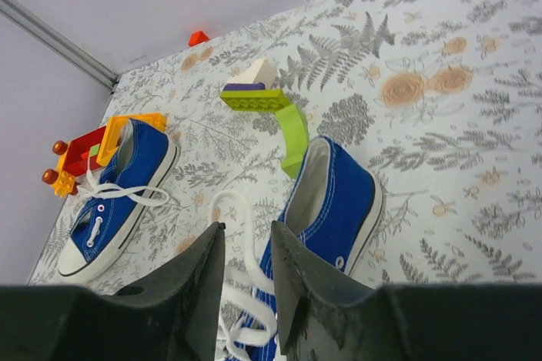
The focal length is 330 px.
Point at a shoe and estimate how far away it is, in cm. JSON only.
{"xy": [144, 159], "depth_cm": 45.8}
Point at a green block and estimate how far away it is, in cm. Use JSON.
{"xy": [255, 100], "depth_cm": 40.2}
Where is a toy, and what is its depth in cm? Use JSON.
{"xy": [199, 38], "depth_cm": 59.2}
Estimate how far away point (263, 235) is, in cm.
34.1
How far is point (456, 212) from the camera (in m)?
0.248
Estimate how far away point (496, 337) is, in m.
0.030
